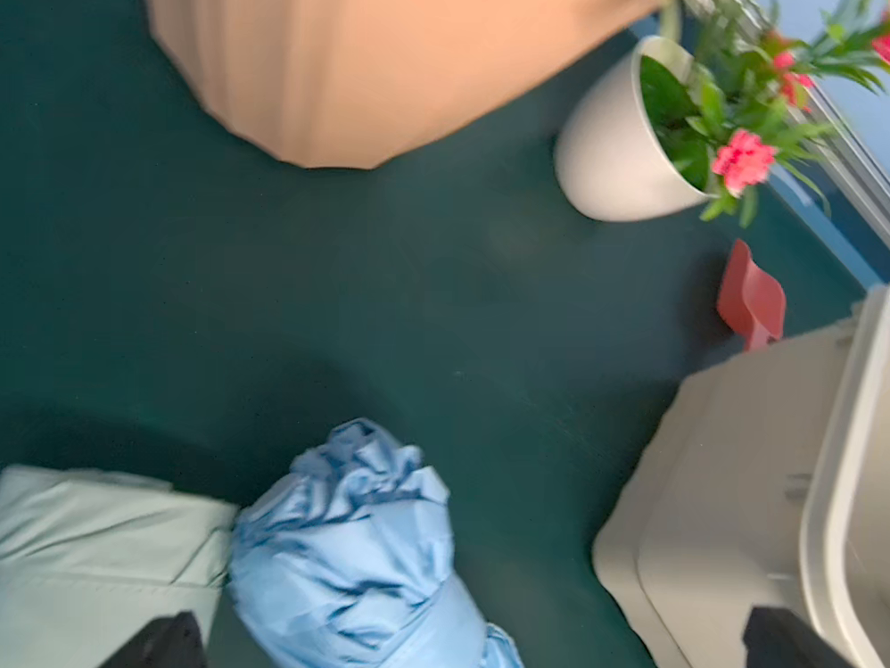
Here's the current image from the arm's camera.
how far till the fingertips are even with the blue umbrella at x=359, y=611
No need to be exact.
6 centimeters
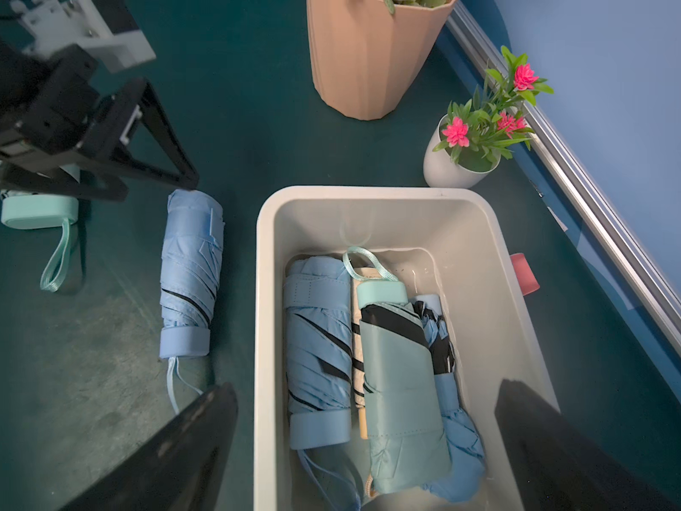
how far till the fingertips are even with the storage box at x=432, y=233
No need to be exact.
24 centimeters
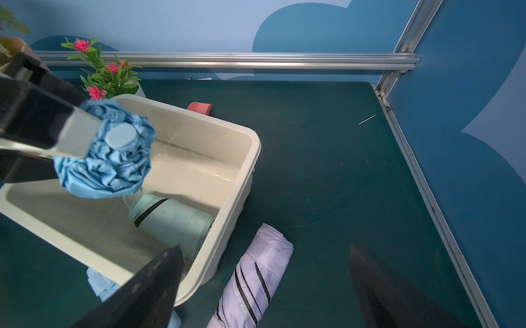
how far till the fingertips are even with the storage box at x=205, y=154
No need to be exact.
27 centimeters
